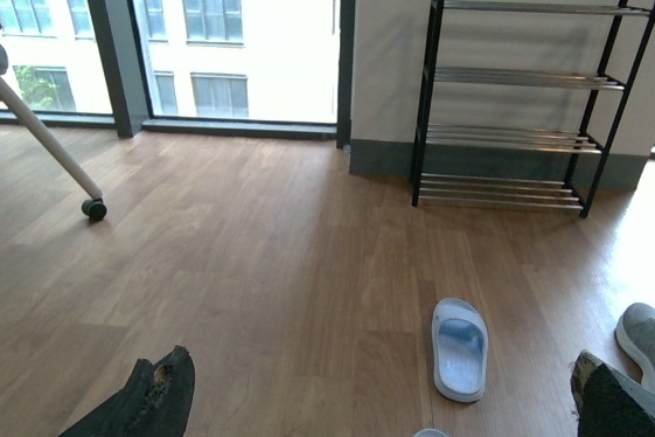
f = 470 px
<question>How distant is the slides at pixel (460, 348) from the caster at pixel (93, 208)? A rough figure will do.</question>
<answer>100 cm</answer>
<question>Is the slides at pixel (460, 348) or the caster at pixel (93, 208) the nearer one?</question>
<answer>the slides</answer>
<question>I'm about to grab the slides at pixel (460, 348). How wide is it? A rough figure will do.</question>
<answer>9 cm</answer>
